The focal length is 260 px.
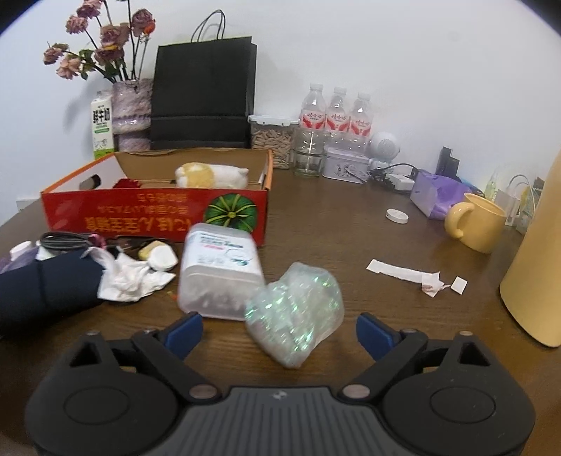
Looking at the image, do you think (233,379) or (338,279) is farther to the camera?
(338,279)

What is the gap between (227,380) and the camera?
0.538 feet

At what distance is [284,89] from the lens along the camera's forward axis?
600 millimetres

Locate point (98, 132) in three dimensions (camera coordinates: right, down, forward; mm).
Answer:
(-535, -356, 564)

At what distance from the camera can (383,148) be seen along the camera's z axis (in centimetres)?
60.6

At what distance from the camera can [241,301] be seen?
19.4 cm

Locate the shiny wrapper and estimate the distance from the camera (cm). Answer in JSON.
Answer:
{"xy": [298, 316], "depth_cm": 15.5}

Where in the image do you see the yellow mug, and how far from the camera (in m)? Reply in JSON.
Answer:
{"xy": [477, 225], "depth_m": 0.350}

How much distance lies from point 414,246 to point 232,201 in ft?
0.885

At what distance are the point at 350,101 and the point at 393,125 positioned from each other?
5.54 inches

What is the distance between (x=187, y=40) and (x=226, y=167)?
495 mm

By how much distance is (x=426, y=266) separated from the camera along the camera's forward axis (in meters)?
0.310

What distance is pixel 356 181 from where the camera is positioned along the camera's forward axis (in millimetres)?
588

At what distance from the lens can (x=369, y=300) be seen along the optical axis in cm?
24.7

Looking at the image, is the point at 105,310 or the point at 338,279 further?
the point at 338,279

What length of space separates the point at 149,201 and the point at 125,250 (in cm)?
6.1

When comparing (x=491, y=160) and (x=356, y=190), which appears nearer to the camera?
(x=356, y=190)

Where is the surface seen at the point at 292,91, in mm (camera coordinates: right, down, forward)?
(32, -434, 602)

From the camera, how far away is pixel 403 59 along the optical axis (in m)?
0.515
